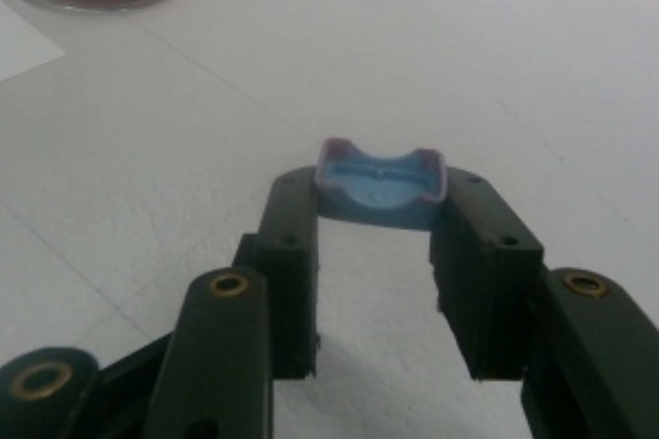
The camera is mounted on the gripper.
The z-distance from the camera to the flexing blue plastic cap is 3.3 in.
The breadth of the flexing blue plastic cap is about 0.5 in.
The real-world length of the flexing blue plastic cap comes to approximately 0.9 in.
